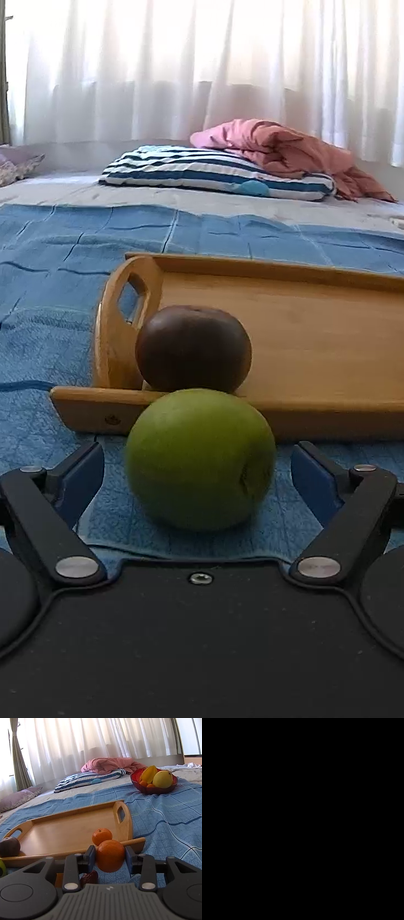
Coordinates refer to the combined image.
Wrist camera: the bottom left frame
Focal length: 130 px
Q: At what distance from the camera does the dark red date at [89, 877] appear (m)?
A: 0.163
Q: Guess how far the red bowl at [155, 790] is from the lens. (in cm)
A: 48.7
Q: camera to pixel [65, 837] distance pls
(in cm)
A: 31.6
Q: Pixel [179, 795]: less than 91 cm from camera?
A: Yes
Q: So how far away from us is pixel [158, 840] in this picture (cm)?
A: 19.7
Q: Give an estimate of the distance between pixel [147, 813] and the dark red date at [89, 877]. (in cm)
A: 22.8
